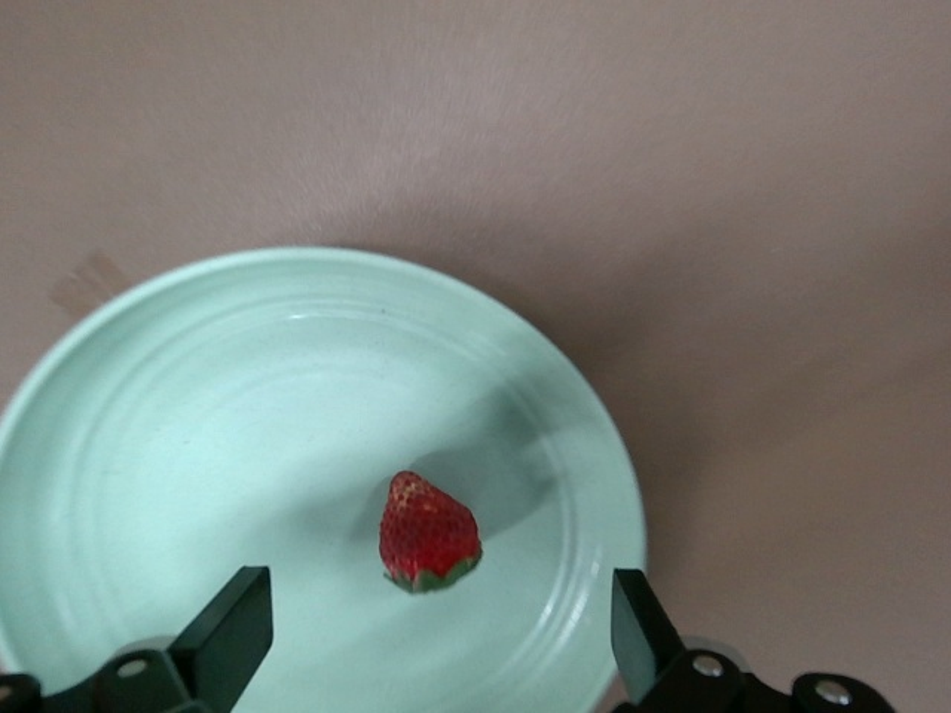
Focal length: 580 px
### To grasp the strawberry, what opening width is needed, in centimeters? No need to be exact. Write numbers in words.
three centimetres

### From the camera, how far is the plate, in centimeters? No need to be exact. Write numbers in words.
eighteen centimetres

